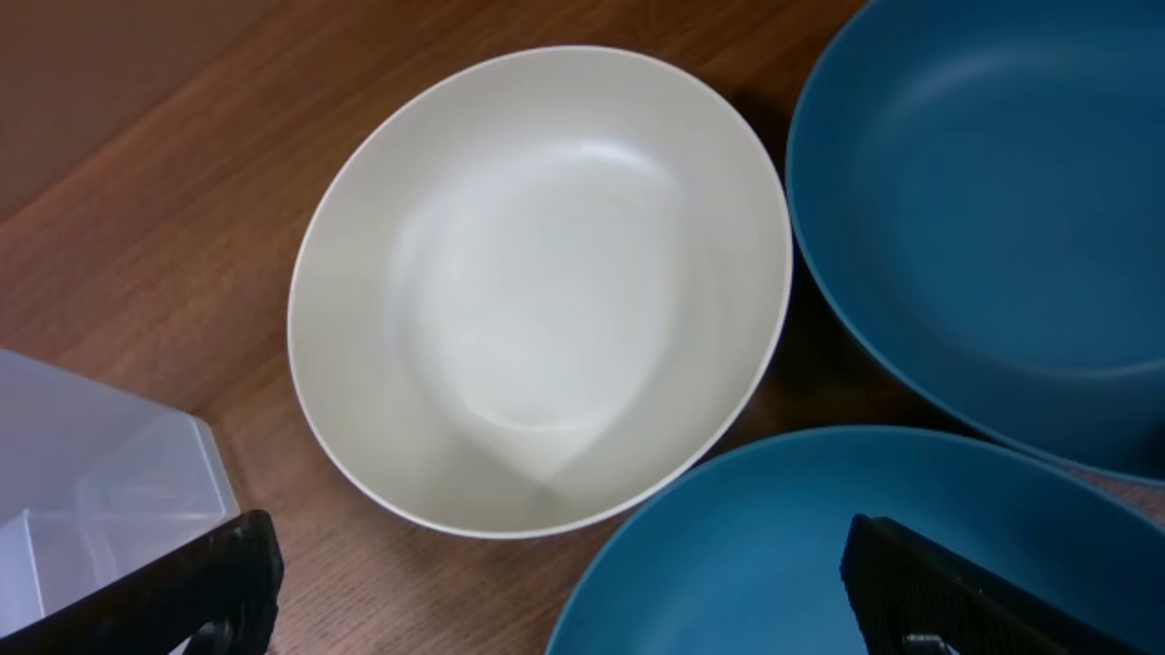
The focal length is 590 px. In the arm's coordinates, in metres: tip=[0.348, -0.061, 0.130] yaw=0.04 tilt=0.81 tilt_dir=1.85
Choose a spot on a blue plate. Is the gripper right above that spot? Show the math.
Blue plate: at (714, 579)
Spot straight below the gripper: (657, 542)
Error right in the picture ≈ 0.017 m
Error up in the picture ≈ -0.013 m
Picture right, in the arm's axes = (cos(yaw), sin(yaw)) = (cos(0.04), sin(0.04)) = (0.999, 0.040)
Picture up, in the arm's axes = (-sin(yaw), cos(yaw)) = (-0.040, 0.999)
Move = error right × picture right + error up × picture up = 0.017 × (0.999, 0.040) + (-0.013) × (-0.040, 0.999) = (0.018, -0.012) m
Target = tip + move = (0.348, -0.061) + (0.018, -0.012) = (0.366, -0.073) m
Distance to move = √(0.018² + (-0.012)²) = 0.022 m
Lined up (within 0.02 m)? 0.022 ≥ 0.02, so no
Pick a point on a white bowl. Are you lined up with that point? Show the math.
White bowl: at (543, 266)
Spot straight below the gripper: (657, 542)
Error right in the picture ≈ -0.053 m
Error up in the picture ≈ 0.121 m
Picture right, in the arm's axes = (cos(yaw), sin(yaw)) = (cos(0.04), sin(0.04)) = (0.999, 0.040)
Picture up, in the arm's axes = (-sin(yaw), cos(yaw)) = (-0.040, 0.999)
Move = error right × picture right + error up × picture up = -0.053 × (0.999, 0.040) + 0.121 × (-0.040, 0.999) = (-0.058, 0.119) m
Target = tip + move = (0.348, -0.061) + (-0.058, 0.119) = (0.290, 0.058) m
Distance to move = √((-0.058)² + 0.119²) = 0.132 m
Lined up (within 0.02 m)? 0.132 ≥ 0.02, so no
